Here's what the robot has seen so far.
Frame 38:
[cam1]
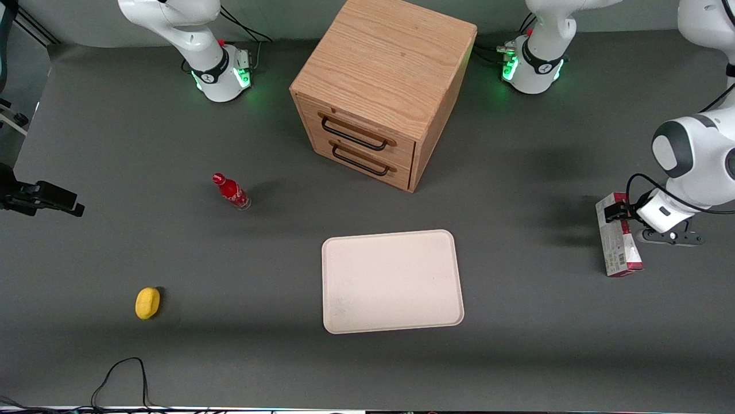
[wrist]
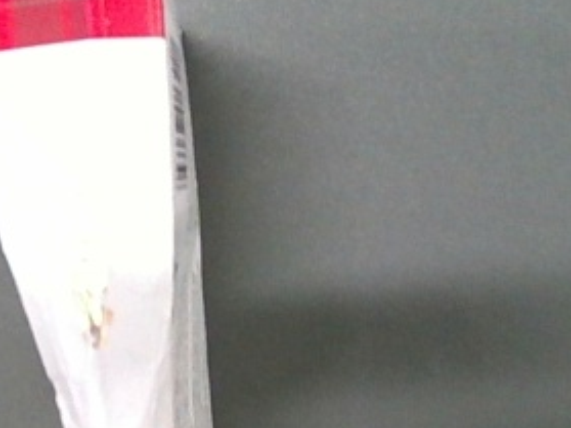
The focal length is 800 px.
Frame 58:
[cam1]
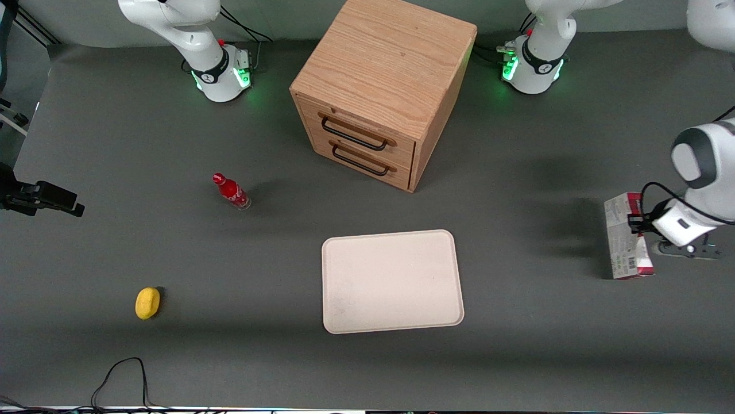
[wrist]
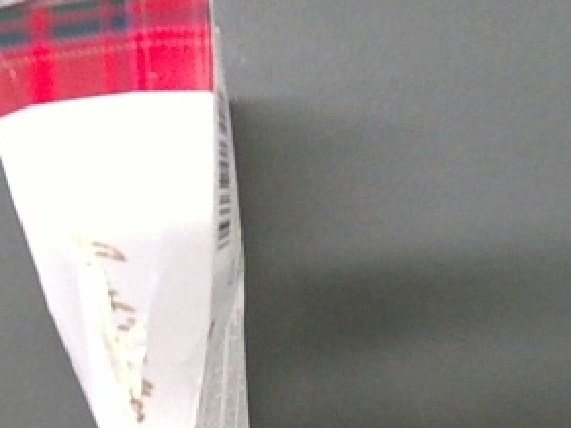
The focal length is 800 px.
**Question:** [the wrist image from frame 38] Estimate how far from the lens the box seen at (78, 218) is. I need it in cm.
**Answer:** The photo places the box seen at (78, 218) at a depth of 13.2 centimetres.

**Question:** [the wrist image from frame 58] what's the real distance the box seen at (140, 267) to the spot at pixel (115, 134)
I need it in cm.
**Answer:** The estimated distance from the spot at pixel (115, 134) to the box seen at (140, 267) is 2.2 centimetres.

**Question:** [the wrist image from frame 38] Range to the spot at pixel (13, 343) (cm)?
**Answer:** The range from the camera to the spot at pixel (13, 343) is 24.0 centimetres.

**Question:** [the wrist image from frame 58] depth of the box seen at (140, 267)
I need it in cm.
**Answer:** Measured from the camera, the box seen at (140, 267) is 13.1 centimetres away.

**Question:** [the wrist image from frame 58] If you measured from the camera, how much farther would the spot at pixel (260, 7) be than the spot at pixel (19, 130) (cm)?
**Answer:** Along the viewing axis, the spot at pixel (260, 7) lies beyond the spot at pixel (19, 130) by 14.7 centimetres.

